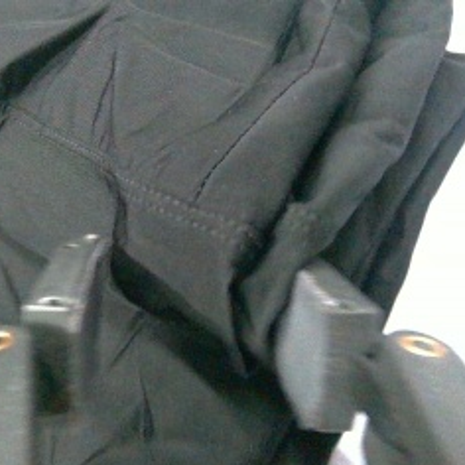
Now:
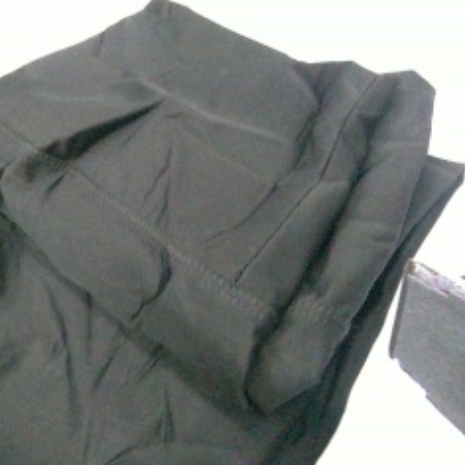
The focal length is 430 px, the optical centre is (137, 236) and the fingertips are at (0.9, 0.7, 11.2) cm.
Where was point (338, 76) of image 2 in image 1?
out of view
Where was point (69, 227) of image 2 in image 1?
[15, 179]
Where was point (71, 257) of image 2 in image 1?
[20, 214]
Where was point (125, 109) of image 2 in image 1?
[64, 24]
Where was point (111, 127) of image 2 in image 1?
[53, 50]
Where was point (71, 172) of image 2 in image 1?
[14, 113]
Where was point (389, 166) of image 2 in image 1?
[401, 54]
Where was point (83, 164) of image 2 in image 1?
[25, 100]
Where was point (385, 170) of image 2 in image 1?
[396, 58]
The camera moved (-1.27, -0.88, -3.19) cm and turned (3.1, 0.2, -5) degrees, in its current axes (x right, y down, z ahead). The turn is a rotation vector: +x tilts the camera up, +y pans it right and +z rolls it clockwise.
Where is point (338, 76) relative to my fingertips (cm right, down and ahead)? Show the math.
Same point in image 1: out of view, so can't triangulate
Estimated depth ≈ 18.0 cm
Right of the camera = (x - centre x) × depth / focal length = (338 - 137) × 18.0 / 430 = 8.4 cm
Down from the camera = (y - centre y) × depth / focal length = (76 - 236) × 18.0 / 430 = -6.7 cm
From the fingertips = (right, down, depth) - fingertips = (8.4, -6.7, 18.0) - (0.9, 0.7, 11.2) = (7.5, -7.4, 6.8) cm
If I closed now, would that point be between the fingertips? no
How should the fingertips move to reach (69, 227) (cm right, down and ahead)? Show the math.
Same point in image 1: (15, 179)
Lens distortion: small
With the camera's turn undone = (15, 179) rotated by (-3.1, -0.2, 5) degrees = (19, 192)
Disparity in x = 19 - 69 = -50 px
Pixels from centre = 19 - 137 = -118 px
Depth = (focal length × move right - pixels from centre × move ahead) / disparity = (430 × (-1.27) - (-118) × (-3.19)) / (-50) = (-546.1 - 376.42) / (-50) = -922.52 / (-50) = 18.5 cm
Right of the camera = (x - centre x) × depth / focal length = (69 - 137) × 18.5 / 430 = -2.9 cm
Down from the camera = (y - centre y) × depth / focal length = (227 - 236) × 18.5 / 430 = -0.4 cm
From the fingertips = (right, down, depth) - fingertips = (-2.9, -0.4, 18.5) - (0.9, 0.7, 11.2) = (-3.8, -1.1, 7.3) cm
If I closed now, would that point be between the fingertips? no
